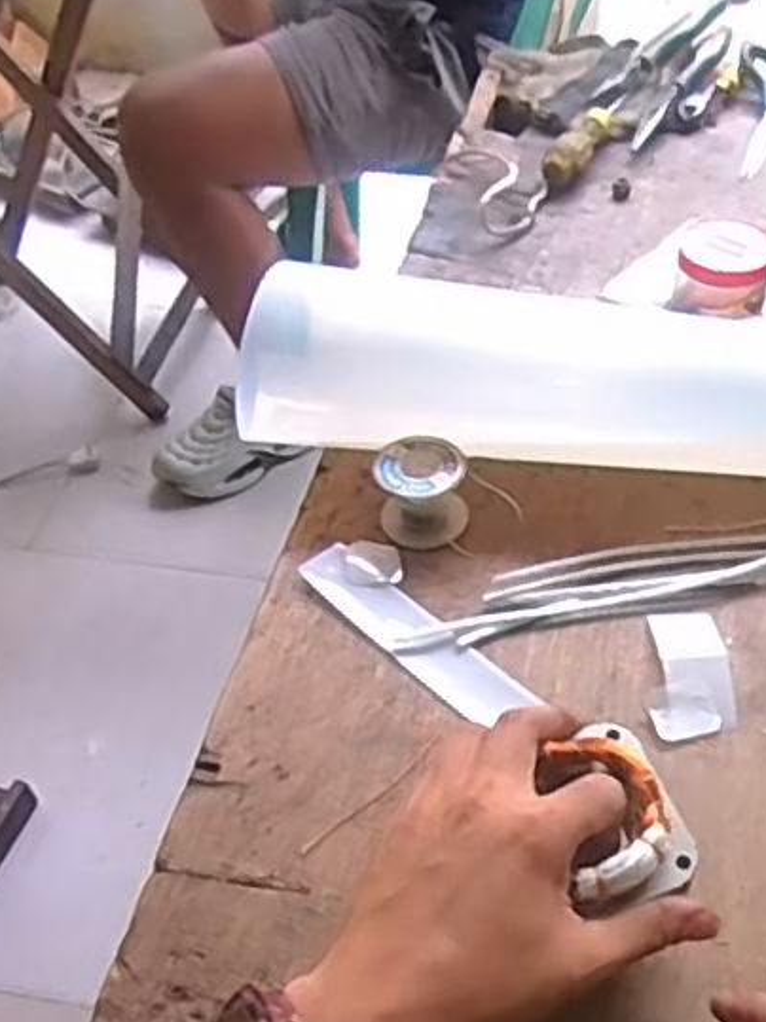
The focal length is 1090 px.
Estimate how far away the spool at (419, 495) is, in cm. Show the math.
Endpoints: (419, 437), (419, 551)
Real size ≈ 6.4 cm
Apparent size = 551 - 437 = 114 px
Depth = focal length * real size / apparent size = 1090 * 6.4 / 114 = 61.2 cm
